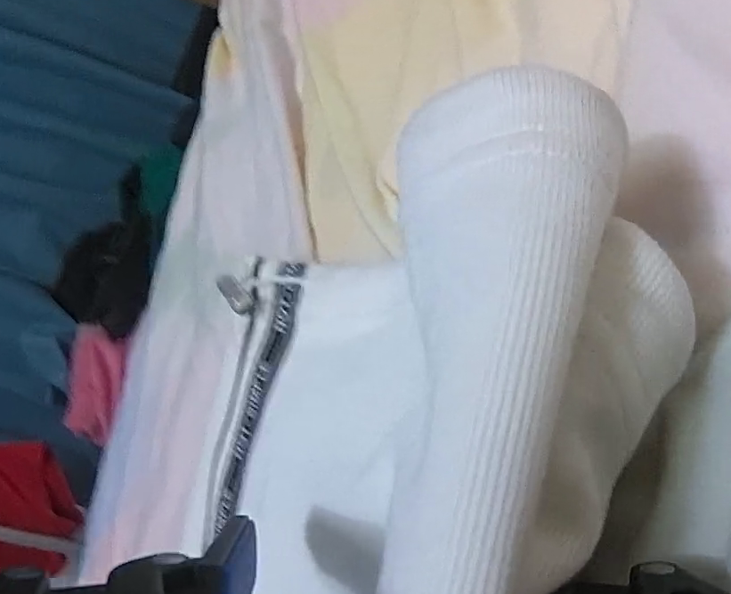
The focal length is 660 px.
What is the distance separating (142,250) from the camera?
118.6 cm

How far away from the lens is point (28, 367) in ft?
4.632

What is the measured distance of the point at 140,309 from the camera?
1224mm

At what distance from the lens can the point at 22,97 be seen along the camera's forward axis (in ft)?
4.576

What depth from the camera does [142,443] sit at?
1.370 feet

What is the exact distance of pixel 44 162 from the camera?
4.697 ft

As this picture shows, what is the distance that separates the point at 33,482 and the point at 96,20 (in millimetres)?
1100

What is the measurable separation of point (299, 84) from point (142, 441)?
0.251m

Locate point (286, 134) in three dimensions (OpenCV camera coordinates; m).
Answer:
(-0.043, -0.092, 0.362)

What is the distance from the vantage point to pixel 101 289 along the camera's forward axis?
1275mm

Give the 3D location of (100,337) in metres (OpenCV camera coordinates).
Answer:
(-0.552, 0.076, 1.301)

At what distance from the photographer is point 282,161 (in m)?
0.355

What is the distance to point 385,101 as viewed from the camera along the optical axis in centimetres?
27.3

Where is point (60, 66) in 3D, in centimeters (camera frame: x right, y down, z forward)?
(-72.1, -58.0, 141.6)
